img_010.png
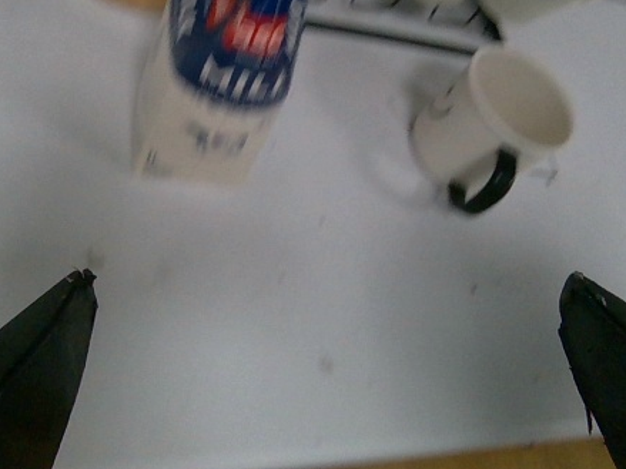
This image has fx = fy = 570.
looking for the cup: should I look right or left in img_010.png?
right
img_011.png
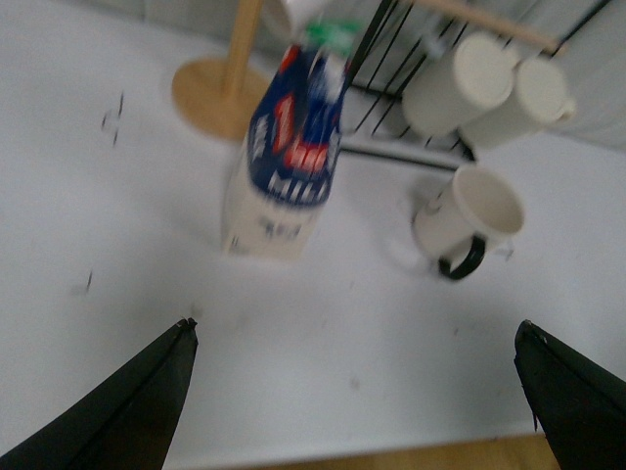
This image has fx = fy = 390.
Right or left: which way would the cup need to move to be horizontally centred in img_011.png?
left
